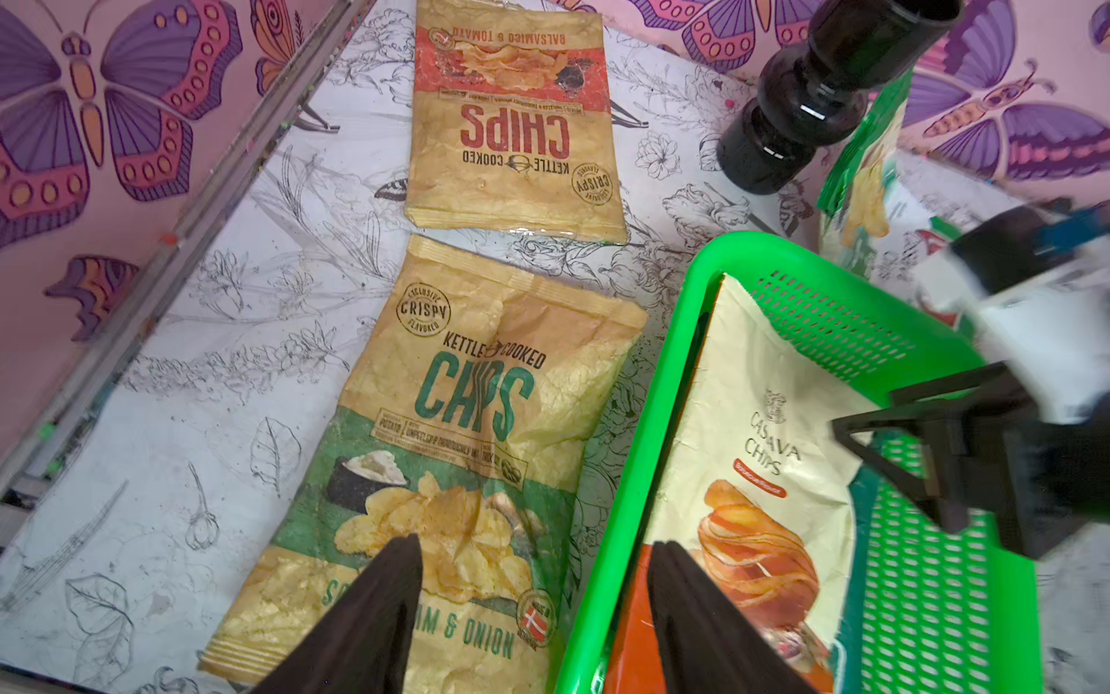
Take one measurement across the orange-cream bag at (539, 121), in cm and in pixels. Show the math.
Physical span ≈ 20.3 cm
Edges: (413, 114), (611, 125)
Apparent span = √((611 − 413)² + (125 − 114)²) = 198 px
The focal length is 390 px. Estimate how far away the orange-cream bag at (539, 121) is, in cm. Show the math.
Depth = focal length × physical span ÷ apparent span = 390 × 20.3 ÷ 198 = 40.0 cm
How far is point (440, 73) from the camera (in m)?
0.407
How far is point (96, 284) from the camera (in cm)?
31.4
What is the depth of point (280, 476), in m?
0.278
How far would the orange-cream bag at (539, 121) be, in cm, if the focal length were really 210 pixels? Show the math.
Depth = focal length × physical span ÷ apparent span = 210 × 20.3 ÷ 198 = 21.5 cm
